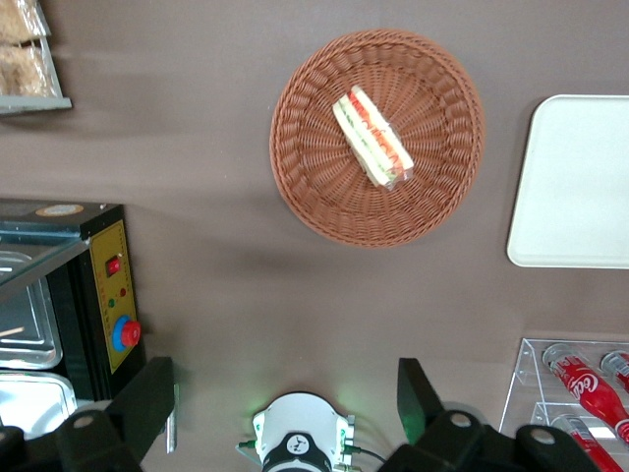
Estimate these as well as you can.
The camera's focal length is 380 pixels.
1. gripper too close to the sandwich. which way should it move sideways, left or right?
Left.
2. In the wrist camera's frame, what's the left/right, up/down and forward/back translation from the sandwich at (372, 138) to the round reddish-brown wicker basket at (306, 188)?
8.7 centimetres to the left, 5.0 centimetres down, 9.8 centimetres forward.
